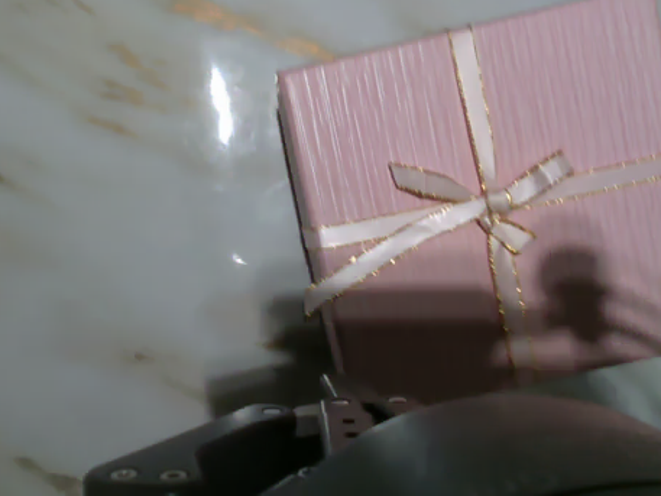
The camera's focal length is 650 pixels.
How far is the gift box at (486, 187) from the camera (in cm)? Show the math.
Actual size ≈ 13.7 cm
Edge pixels: (455, 30), (526, 383)
Size in the image = √((526 − 455)² + (383 − 30)²) = 360 px
Distance = focal length × actual size / size in the image = 650 × 13.7 / 360 = 24.7 cm
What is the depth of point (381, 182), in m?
0.254
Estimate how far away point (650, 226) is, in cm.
25.2
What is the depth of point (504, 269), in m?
0.247
